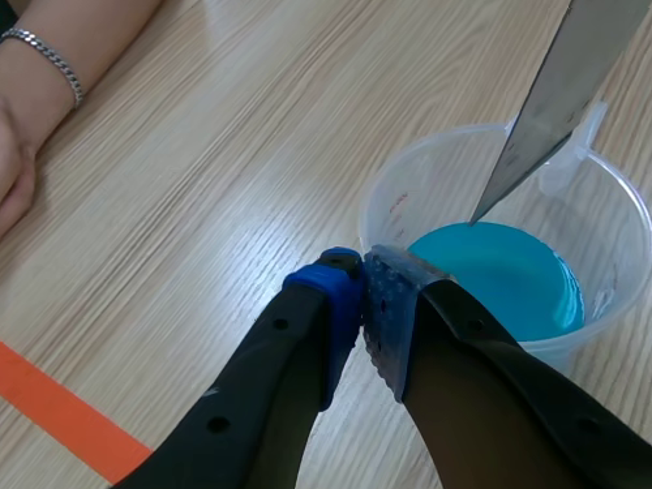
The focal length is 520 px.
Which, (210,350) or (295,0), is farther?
(295,0)

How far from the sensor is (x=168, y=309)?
27.1cm

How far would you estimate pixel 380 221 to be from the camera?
197 millimetres

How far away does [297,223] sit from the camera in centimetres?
29.1

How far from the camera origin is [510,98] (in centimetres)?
32.5

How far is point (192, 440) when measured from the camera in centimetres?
6.3

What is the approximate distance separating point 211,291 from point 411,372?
0.190 m

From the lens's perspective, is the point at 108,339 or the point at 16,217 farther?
the point at 16,217

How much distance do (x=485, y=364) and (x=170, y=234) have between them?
25.4cm

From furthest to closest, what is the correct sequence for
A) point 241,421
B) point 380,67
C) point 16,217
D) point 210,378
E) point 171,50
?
point 171,50 → point 380,67 → point 16,217 → point 210,378 → point 241,421

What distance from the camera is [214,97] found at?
36.7cm

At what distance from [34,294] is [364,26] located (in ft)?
0.966

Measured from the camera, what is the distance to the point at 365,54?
37.1 cm

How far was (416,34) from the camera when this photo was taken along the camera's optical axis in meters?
0.377

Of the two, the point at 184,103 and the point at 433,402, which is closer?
the point at 433,402

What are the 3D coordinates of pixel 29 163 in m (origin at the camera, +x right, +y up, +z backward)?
(-0.193, 0.053, -0.329)

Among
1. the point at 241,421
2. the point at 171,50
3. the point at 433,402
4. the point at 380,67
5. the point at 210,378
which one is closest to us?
the point at 241,421

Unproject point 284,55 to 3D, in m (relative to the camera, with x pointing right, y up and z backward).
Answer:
(-0.031, 0.142, -0.384)

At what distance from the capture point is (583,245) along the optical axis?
7.75 inches

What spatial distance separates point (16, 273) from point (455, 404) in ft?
0.974

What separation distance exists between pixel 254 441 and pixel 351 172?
10.07 inches

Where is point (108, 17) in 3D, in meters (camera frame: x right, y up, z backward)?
(-0.168, 0.176, -0.393)

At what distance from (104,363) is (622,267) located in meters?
0.234
